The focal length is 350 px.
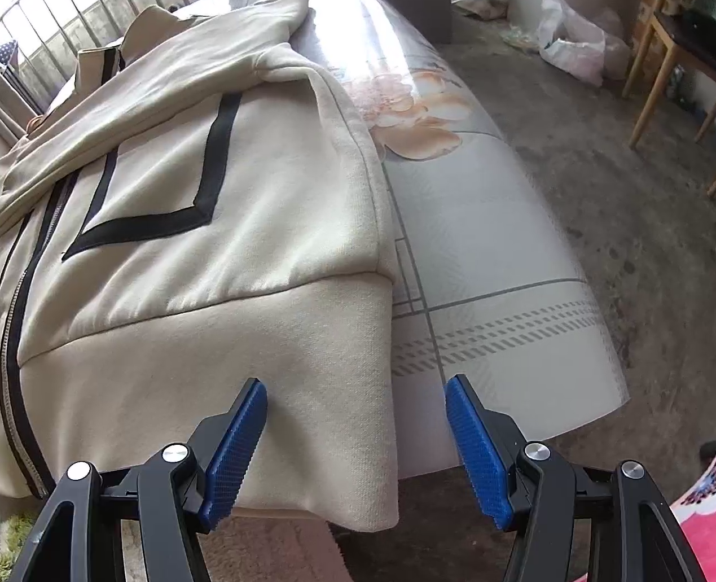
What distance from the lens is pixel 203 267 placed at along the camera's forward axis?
0.475 feet

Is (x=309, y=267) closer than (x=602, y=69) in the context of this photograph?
Yes

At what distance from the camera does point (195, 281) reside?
0.141 m

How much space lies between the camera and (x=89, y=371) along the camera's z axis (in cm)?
13.5

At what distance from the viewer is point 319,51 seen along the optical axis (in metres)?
0.233

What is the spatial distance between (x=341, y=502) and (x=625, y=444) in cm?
66.4

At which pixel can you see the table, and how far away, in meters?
(484, 244), 0.144 meters

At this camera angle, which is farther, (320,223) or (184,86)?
(184,86)

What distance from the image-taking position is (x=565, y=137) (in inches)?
30.58

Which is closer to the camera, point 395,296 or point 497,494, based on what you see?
point 497,494

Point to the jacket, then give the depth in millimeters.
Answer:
(168, 244), 159 millimeters

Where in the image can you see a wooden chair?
(702, 64)

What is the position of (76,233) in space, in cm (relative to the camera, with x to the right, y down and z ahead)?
(-19.2, -4.0, 17.6)

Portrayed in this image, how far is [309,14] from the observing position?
0.912 ft

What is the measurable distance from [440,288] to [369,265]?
0.035 meters

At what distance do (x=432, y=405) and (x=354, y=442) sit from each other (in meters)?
0.034

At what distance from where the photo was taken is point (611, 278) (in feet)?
1.968

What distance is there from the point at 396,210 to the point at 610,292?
0.672 metres

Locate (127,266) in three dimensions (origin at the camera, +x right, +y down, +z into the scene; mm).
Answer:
(-122, -14, 154)

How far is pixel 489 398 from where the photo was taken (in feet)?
0.387
